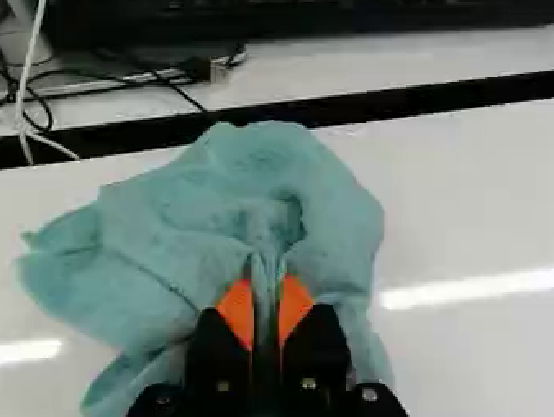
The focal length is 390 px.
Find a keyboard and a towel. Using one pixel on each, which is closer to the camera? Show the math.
Keyboard: pixel (125, 0), depth: about 30.7 cm
Towel: pixel (259, 204), depth: about 21.9 cm
Compare the depths: 21.9 < 30.7
Closer: towel
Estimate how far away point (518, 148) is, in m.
0.27
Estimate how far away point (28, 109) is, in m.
0.28
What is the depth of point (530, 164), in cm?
26.6
